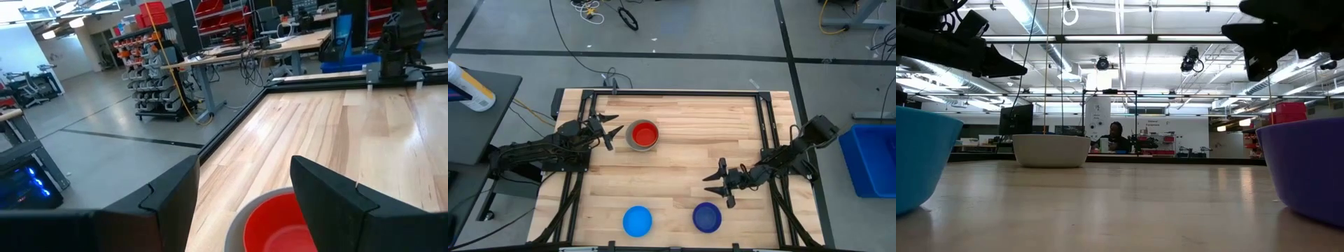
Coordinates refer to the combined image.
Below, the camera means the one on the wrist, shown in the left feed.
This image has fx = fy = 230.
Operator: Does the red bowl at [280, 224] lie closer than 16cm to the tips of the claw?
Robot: nope
